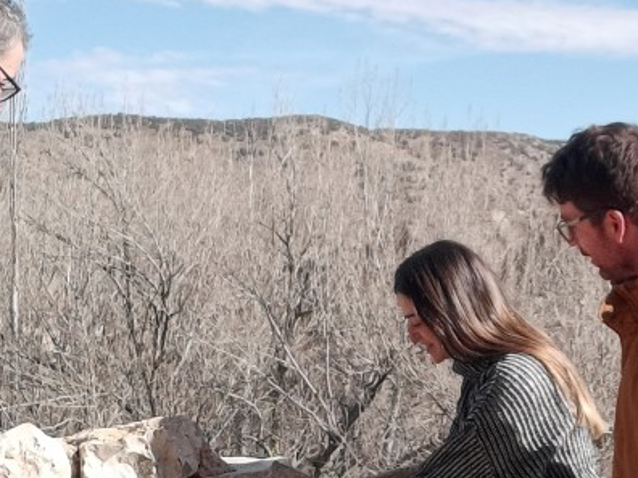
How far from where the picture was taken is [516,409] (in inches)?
109

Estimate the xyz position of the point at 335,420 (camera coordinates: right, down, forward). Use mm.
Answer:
(95, 1053, 7983)

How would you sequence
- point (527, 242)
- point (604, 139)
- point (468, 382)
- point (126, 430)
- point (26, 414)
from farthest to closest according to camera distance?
point (527, 242) > point (26, 414) > point (126, 430) > point (468, 382) > point (604, 139)

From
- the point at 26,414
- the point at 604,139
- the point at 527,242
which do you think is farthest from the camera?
the point at 527,242

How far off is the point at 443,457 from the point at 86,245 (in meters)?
7.57

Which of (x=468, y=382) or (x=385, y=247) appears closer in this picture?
(x=468, y=382)

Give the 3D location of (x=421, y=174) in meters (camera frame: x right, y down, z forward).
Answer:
(0.93, -0.59, 12.70)

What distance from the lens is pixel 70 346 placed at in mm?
9586

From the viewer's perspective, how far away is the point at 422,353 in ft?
30.0

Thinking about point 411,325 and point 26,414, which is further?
point 26,414

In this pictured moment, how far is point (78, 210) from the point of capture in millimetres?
10556

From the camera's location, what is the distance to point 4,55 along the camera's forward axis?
2479mm

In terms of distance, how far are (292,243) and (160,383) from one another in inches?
67.8

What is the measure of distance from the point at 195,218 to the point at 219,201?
24.8 inches

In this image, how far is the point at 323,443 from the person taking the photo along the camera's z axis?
816 cm

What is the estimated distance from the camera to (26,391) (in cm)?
927

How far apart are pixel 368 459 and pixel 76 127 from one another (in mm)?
4230

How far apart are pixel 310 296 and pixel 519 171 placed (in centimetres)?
672

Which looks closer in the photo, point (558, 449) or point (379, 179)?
point (558, 449)

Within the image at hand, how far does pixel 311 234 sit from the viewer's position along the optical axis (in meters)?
10.3

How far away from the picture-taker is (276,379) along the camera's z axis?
9007mm

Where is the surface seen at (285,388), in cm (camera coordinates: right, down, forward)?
(-22, 97, 896)

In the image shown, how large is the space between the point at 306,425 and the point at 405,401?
31.2 inches
